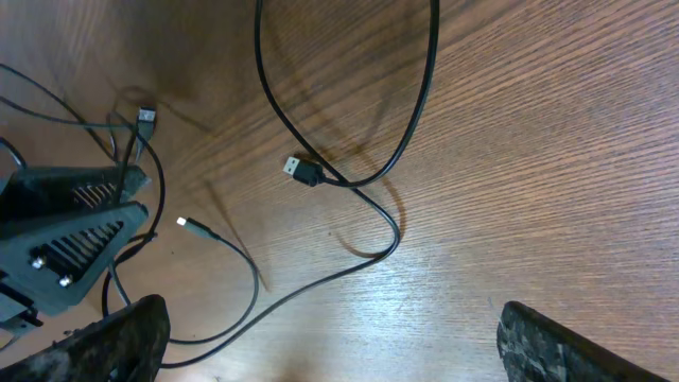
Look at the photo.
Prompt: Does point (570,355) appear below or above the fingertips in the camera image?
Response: below

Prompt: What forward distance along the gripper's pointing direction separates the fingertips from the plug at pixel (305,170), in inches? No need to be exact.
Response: 6

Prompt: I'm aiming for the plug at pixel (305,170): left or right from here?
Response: left

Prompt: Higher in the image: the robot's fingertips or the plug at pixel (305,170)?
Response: the plug at pixel (305,170)

